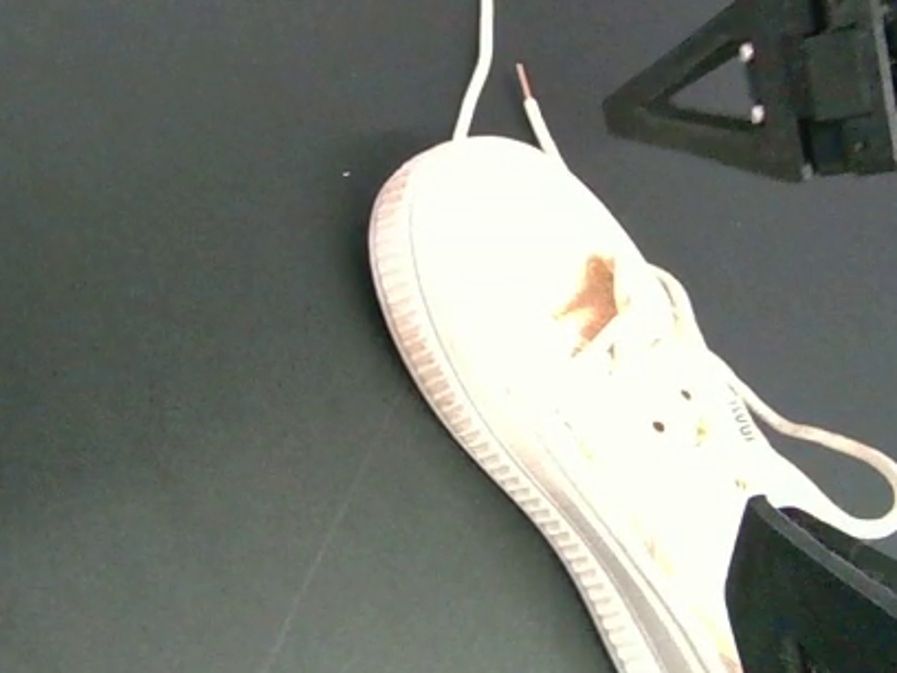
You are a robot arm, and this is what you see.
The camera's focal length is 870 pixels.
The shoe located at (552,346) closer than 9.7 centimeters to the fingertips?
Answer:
No.
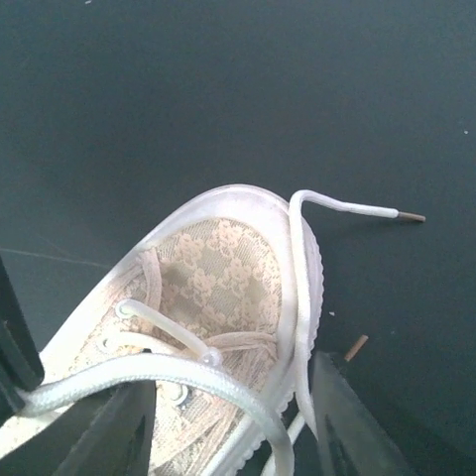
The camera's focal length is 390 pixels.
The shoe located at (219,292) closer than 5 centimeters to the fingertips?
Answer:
No.
